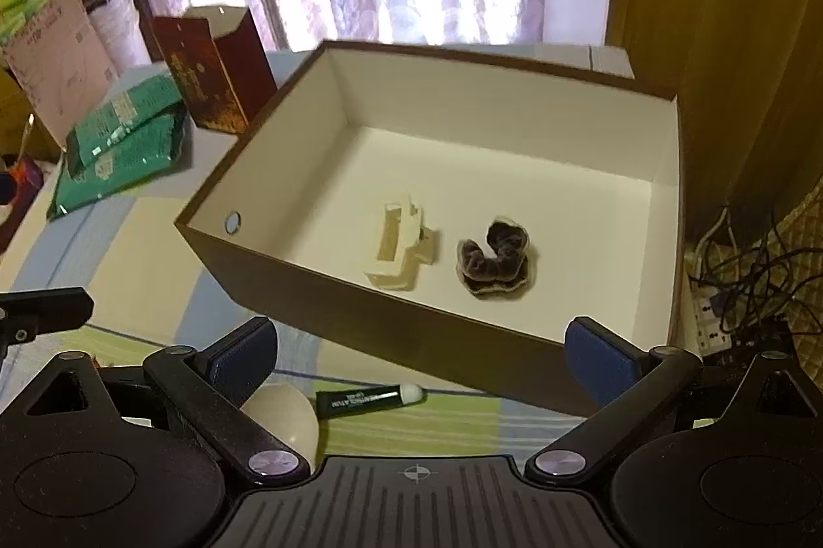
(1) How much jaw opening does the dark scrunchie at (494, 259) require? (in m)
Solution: 0.057 metres.
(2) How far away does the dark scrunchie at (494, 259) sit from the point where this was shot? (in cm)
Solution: 37.8 centimetres.
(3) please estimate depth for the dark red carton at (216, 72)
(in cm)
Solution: 48.6 centimetres.
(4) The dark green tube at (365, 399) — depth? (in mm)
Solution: 346 millimetres.
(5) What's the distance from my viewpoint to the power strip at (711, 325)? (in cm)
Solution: 61.0 centimetres.
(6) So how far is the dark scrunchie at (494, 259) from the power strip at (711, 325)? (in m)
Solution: 0.458 metres.
